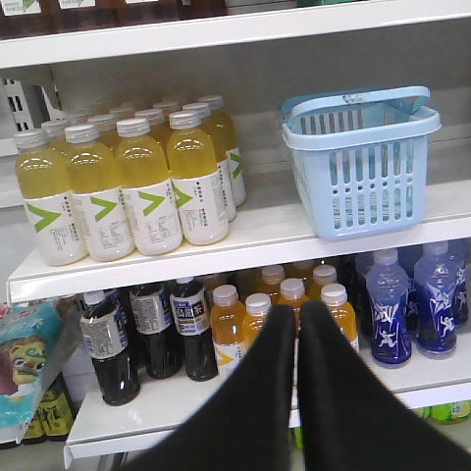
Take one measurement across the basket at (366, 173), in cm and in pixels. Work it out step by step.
Actual size ≈ 18.8 cm
Opposite edges: (358, 92), (372, 233)
Apparent size = sqrt((372 - 358)^2 + (233 - 92)^2) = 142 px
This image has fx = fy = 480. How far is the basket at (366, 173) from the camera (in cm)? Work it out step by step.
Depth = focal length * actual size / apparent size = 480 * 18.8 / 142 = 63.5 cm
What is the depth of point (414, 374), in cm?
83.0
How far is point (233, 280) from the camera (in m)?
0.85
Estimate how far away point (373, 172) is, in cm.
61.7
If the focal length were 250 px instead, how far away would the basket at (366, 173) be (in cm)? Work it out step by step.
Depth = focal length * actual size / apparent size = 250 * 18.8 / 142 = 33.1 cm
